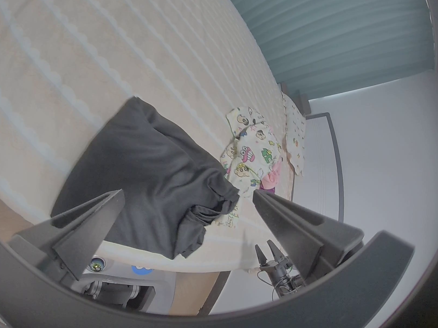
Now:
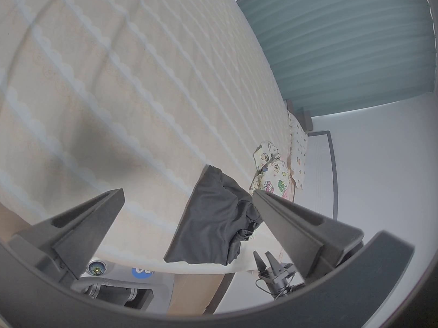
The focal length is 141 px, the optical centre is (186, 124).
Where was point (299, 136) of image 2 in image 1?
[295, 117]
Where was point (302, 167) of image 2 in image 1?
[301, 151]
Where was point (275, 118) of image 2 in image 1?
[262, 90]
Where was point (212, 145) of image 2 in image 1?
[145, 78]
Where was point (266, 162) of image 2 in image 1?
[245, 126]
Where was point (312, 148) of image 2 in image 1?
[311, 131]
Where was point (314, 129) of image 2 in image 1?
[312, 112]
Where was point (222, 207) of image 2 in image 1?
[154, 161]
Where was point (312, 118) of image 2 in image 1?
[309, 101]
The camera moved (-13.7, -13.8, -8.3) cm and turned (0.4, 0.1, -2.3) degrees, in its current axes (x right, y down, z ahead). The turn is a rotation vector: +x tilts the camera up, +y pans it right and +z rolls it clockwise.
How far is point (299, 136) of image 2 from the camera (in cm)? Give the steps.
Match in image 1: (295, 117)
Lens distortion: too large to triangulate
Depth by eye ≈ 118.0 cm
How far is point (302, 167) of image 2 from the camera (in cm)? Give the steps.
Match in image 1: (301, 151)
Lens distortion: too large to triangulate
Depth by eye ≈ 104.8 cm
